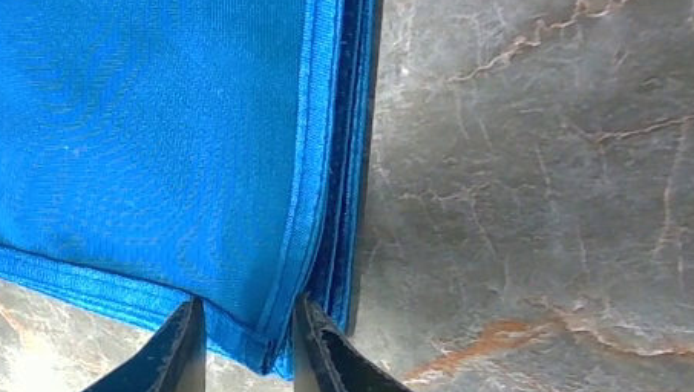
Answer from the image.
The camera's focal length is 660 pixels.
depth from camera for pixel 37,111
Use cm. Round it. roughly 17 cm
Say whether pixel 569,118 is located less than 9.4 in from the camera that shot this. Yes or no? yes
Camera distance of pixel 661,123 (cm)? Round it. roughly 12 cm
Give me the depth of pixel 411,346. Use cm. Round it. roughly 16 cm
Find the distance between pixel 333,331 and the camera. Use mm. roughly 119 mm
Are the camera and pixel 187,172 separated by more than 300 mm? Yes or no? no
